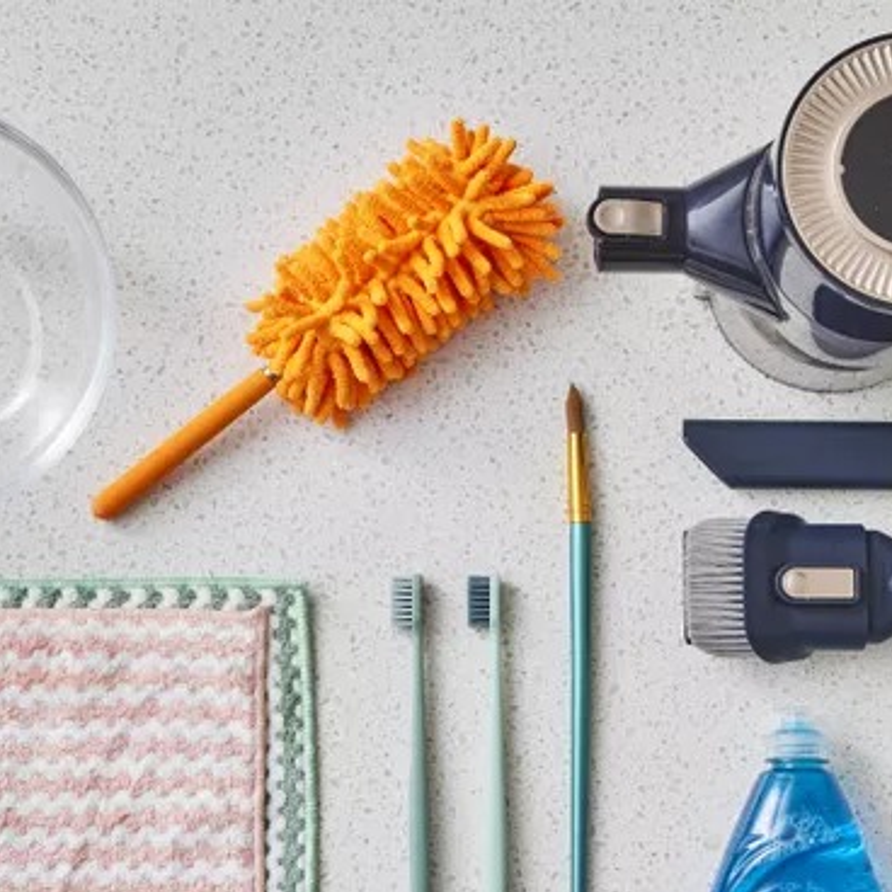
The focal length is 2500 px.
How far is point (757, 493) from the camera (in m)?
1.25
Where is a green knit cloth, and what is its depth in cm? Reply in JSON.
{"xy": [277, 764], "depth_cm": 124.9}
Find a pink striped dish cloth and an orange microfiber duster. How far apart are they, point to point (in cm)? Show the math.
Pink striped dish cloth: at (13, 871), depth ≈ 124.5 cm
Orange microfiber duster: at (381, 292), depth ≈ 120.7 cm
Gap across the image ≈ 33.9 cm
Depth gap = 124.5 − 120.7 = 3.8 cm
Distance = √(gap across the image² + depth gap²) = √(33.9² + 3.8²) = 34.1 cm
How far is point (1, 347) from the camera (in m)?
1.26
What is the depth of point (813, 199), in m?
1.09
